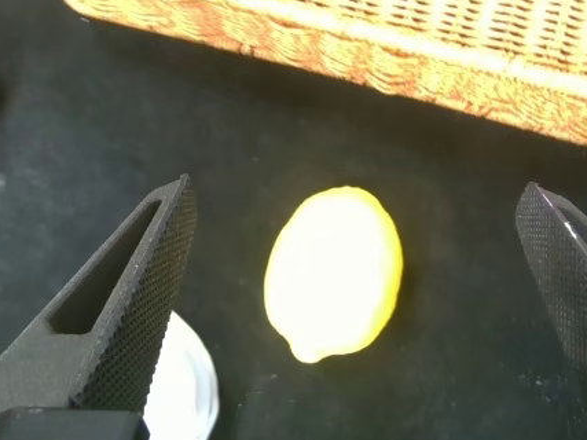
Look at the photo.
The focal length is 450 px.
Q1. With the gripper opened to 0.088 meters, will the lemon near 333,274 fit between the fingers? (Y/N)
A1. Y

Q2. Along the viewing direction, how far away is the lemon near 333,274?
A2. It's roughly 21.1 centimeters from the lens.

